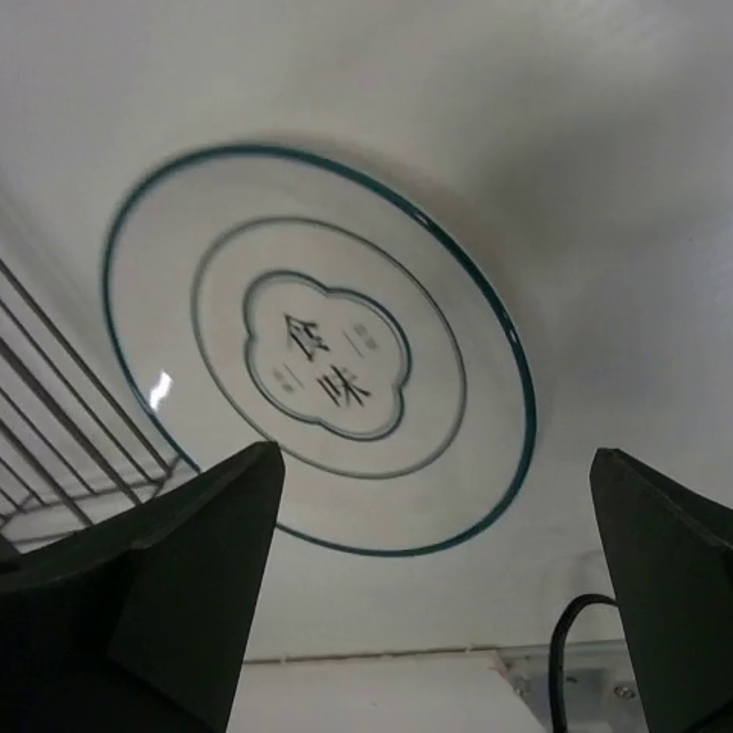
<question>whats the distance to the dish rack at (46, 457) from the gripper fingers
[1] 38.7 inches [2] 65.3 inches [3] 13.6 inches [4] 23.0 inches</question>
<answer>3</answer>
